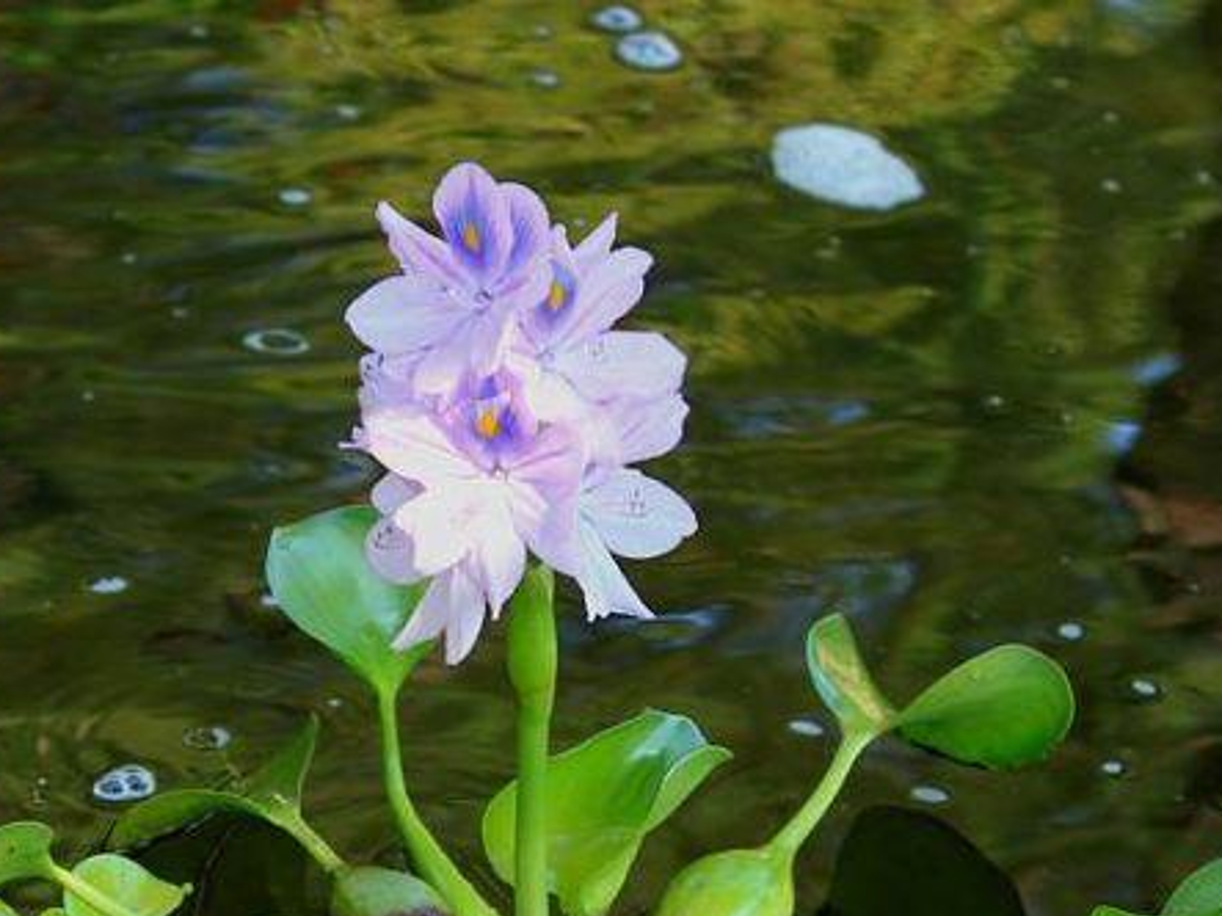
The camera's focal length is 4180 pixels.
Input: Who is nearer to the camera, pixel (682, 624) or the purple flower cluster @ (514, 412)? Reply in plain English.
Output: That would be the purple flower cluster @ (514, 412).
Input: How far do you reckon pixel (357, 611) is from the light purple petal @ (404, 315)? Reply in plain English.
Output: They're about 0.6 feet apart.
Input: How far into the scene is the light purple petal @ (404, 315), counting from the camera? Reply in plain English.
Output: Roughly 3.5 feet.
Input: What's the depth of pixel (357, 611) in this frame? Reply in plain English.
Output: 4.0 feet, roughly.
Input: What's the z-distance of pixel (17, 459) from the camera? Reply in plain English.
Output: I'd estimate 5.5 feet.
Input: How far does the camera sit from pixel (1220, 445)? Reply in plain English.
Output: 5.4 feet, roughly.
